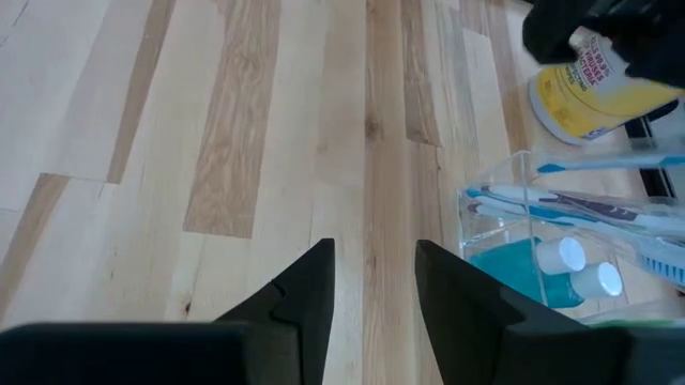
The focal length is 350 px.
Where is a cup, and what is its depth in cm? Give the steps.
Position in the image: (557, 241)
Edge pixels: (557, 237), (563, 273)
Size in pixels = √((563 - 557)² + (273 - 237)²) = 36 px
True size ≈ 2.3 cm
Distance = focal length · true size / size in pixels = 350 · 2.3 / 36 = 22.4 cm
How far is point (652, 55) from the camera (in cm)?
15.5
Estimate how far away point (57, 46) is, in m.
0.247
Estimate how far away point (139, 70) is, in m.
0.263
